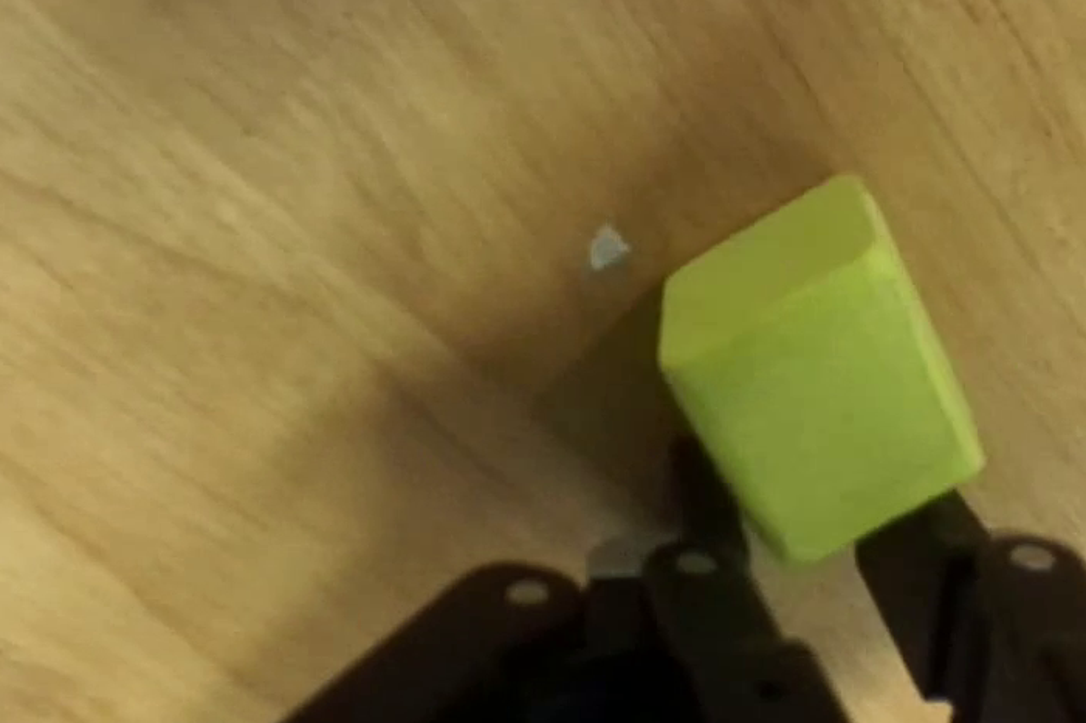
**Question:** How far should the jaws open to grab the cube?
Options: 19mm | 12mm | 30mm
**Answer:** 30mm

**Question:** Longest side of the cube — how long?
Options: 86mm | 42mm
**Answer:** 42mm

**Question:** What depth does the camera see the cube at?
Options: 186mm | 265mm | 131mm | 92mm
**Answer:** 131mm

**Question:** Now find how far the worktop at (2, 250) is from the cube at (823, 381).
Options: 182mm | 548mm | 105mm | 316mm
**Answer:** 105mm

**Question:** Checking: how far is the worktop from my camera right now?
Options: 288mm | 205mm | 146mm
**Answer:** 146mm

